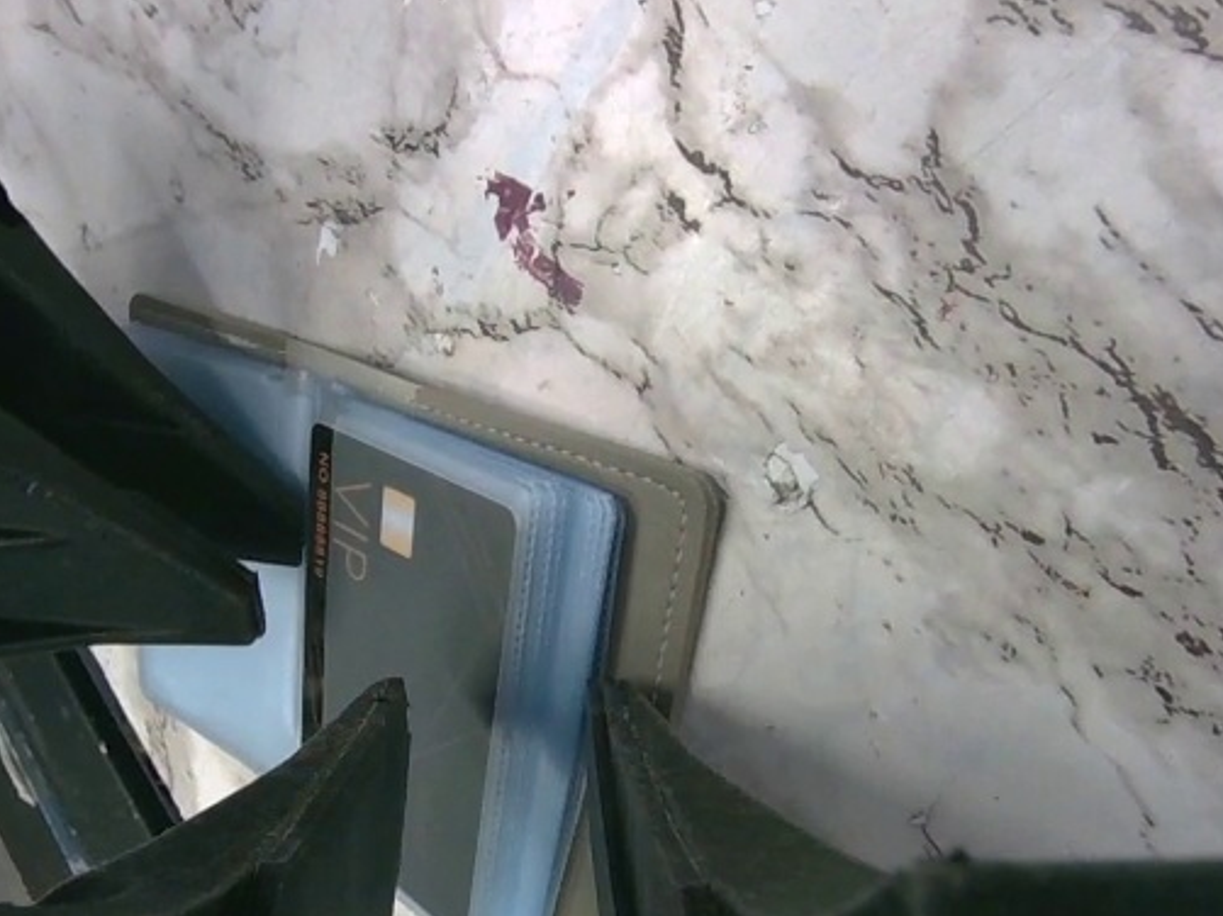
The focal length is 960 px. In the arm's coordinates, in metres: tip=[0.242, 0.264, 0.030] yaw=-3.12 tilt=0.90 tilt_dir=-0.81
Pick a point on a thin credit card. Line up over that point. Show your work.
Thin credit card: pixel (410, 571)
Spot straight below the gripper: (533, 688)
Error right in the picture ≈ -0.027 m
Error up in the picture ≈ 0.016 m
Picture right, in the arm's axes = (cos(yaw), sin(yaw)) = (cos(-3.12), sin(-3.12)) = (-1.000, -0.022)
Picture up, in the arm's axes = (-sin(yaw), cos(yaw)) = (0.022, -1.000)
Move = error right · picture right + error up · picture up = -0.027 · (-1.000, -0.022) + 0.016 · (0.022, -1.000) = (0.027, -0.015) m
Goal = tip + move = (0.242, 0.264) + (0.027, -0.015) = (0.269, 0.249) m
Distance to move = √(0.027² + (-0.015)²) = 0.031 m
Already lined up (within 0.02 m)? 0.031 ≥ 0.02, so no
